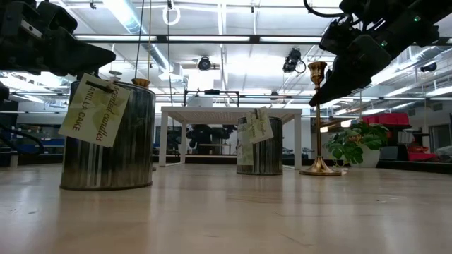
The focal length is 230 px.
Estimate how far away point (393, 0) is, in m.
0.362
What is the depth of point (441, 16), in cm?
36.8
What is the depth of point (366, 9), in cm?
37.9
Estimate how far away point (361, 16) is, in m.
0.391
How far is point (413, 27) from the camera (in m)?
0.357
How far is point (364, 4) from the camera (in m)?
0.377
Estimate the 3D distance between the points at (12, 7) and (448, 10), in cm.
62.1
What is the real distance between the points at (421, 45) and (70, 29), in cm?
61.1
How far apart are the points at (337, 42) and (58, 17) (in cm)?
46.7
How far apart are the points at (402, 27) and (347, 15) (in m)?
0.086
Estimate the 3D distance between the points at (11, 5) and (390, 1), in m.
0.538
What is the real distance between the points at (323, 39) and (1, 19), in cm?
52.9
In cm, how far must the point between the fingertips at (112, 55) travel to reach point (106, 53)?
1.0
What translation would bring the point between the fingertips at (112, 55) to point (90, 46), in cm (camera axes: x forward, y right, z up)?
-1.4, -2.8, 0.9
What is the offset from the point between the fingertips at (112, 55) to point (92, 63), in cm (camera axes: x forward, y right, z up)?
0.4, -3.5, -1.3
